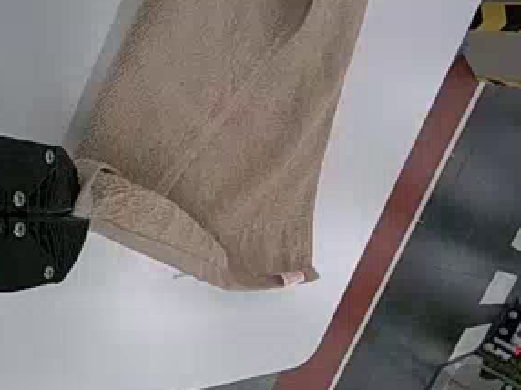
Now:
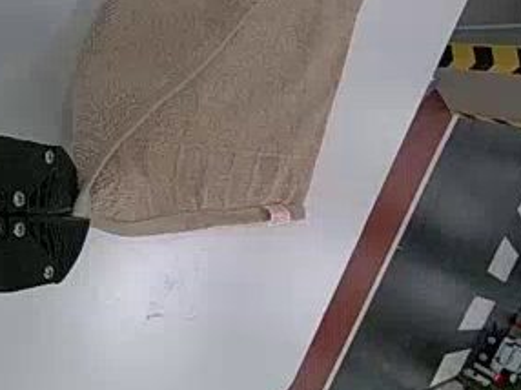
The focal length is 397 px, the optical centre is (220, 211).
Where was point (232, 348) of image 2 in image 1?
[258, 313]
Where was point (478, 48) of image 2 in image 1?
[510, 6]
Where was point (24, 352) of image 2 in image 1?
[55, 310]
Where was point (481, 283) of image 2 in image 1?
[504, 257]
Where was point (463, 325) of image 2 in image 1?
[484, 299]
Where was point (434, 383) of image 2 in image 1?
[453, 357]
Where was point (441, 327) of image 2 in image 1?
[462, 301]
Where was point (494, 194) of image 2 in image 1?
[520, 165]
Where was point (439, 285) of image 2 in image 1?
[461, 259]
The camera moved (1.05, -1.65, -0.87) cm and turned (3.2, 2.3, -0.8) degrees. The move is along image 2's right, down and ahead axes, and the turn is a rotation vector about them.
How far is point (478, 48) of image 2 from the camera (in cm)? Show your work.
In image 1: (510, 6)
Lens distortion: small
Without the rotation = (510, 6) rotated by (-3.2, -2.3, 0.8) degrees = (482, 42)
Parallax in y = 42 - 48 = -6 px, too small to triangulate
Estimated depth ≈ 194.5 cm
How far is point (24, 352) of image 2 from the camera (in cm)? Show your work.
In image 1: (55, 310)
Lens distortion: small
Without the rotation = (55, 310) rotated by (-3.2, -2.3, 0.8) degrees = (32, 333)
Parallax in y = 333 - 352 = -19 px
Pixels from centre = 333 - 211 = 122 px
Depth = (focal length × move down - pixels from centre × move ahead) / parallax = (397 × (-1.65) - 122 × (-0.87)) / (-19) = (-655.05 - (-106.14)) / (-19) = -548.91 / (-19) = 28.9 cm
